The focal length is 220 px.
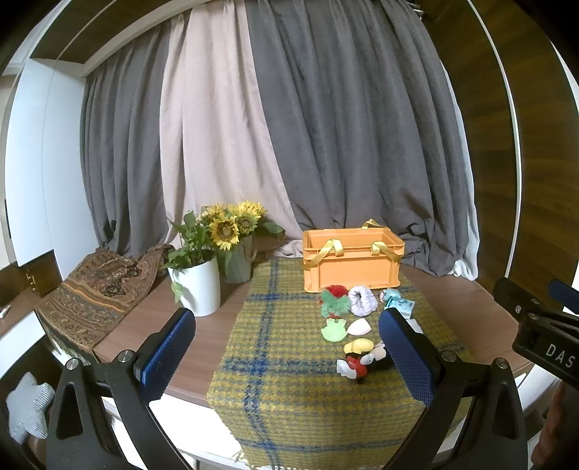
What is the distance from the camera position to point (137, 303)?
24.53 inches

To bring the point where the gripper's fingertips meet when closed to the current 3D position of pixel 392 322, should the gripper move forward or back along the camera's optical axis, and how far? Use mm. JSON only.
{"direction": "back", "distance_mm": 35}

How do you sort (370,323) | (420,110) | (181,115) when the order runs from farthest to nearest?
(181,115) → (420,110) → (370,323)

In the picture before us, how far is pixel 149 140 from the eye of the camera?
28.63 inches

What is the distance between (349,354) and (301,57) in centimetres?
87.1

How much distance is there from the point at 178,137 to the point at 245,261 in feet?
1.821

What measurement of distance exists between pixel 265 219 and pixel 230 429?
67.8cm

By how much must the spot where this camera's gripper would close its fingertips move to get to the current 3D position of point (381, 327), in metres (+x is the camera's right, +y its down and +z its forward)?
(0.051, 0.009, -0.024)

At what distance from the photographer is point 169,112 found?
0.677 meters

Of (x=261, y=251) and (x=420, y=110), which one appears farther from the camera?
(x=261, y=251)

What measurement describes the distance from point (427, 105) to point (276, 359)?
0.808m

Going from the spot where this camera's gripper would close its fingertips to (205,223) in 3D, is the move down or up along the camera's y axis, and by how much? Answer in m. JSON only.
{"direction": "up", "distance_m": 0.101}

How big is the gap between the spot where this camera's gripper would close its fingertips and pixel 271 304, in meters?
0.484

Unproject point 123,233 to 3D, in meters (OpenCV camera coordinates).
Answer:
(-0.811, -0.063, 0.887)

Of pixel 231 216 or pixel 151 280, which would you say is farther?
pixel 151 280

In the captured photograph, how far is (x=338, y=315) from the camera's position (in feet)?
1.698

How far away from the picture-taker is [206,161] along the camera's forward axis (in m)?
0.733

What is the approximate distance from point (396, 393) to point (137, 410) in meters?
0.385

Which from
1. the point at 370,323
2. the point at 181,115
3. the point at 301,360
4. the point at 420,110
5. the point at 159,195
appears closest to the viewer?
the point at 301,360

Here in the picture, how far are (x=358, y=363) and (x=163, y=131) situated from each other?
38.14 inches

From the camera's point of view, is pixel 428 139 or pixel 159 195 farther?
pixel 159 195

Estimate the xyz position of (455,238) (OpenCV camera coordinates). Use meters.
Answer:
(0.543, -0.027, 0.570)

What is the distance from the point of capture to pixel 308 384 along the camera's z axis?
33.2cm

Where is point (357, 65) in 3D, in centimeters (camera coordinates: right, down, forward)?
(24.1, -61.5, 54.5)

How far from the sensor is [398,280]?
647 mm

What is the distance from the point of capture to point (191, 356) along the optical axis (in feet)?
1.366

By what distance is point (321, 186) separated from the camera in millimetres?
745
